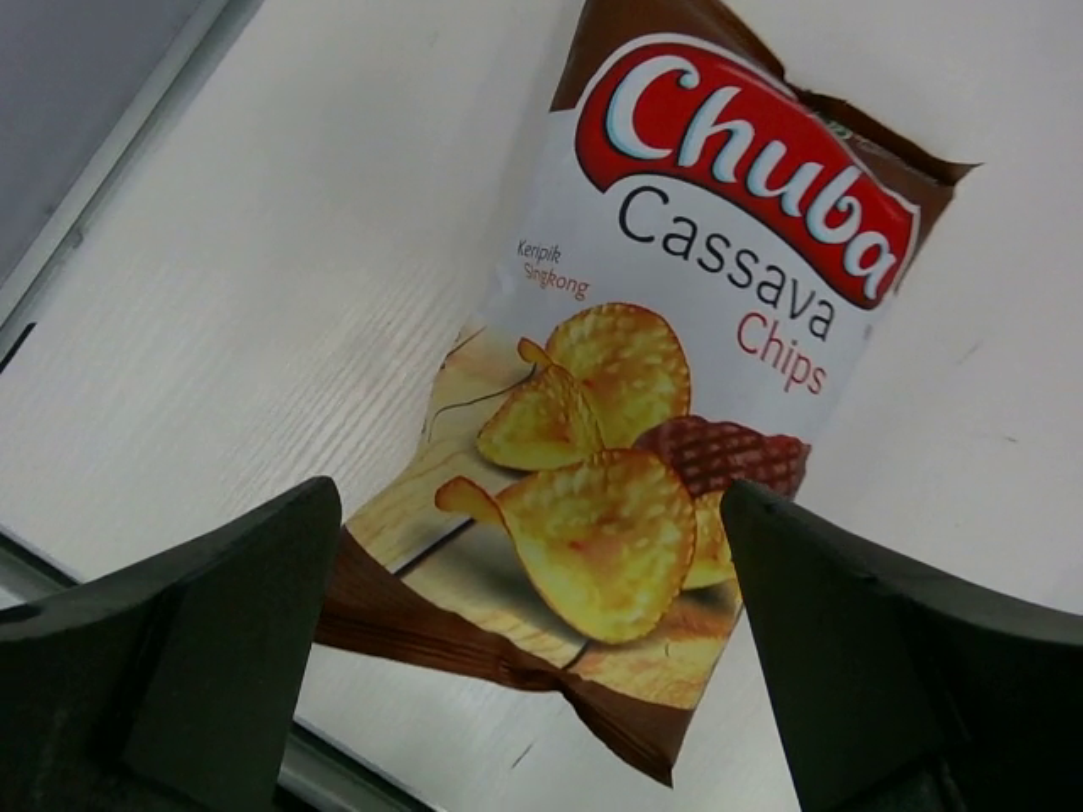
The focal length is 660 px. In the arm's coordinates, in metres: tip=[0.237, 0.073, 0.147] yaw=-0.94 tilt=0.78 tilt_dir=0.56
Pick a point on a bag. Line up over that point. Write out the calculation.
Bag: pixel (723, 229)
Spot straight below the gripper: (524, 454)
Error right in the image ≈ 0.062 m
Error up in the image ≈ 0.072 m
Image right, in the arm's axes = (cos(yaw), sin(yaw)) = (cos(-0.94), sin(-0.94)) = (0.590, -0.808)
Image up, in the arm's axes = (-sin(yaw), cos(yaw)) = (0.808, 0.590)
Move = error right × image right + error up × image up = 0.062 × (0.590, -0.808) + 0.072 × (0.808, 0.590) = (0.095, -0.008) m
Goal = tip + move = (0.237, 0.073) + (0.095, -0.008) = (0.332, 0.065) m
Length of the move = √(0.095² + (-0.008)²) = 0.095 m
Lined up already (within 0.02 m)? 0.095 ≥ 0.02, so no
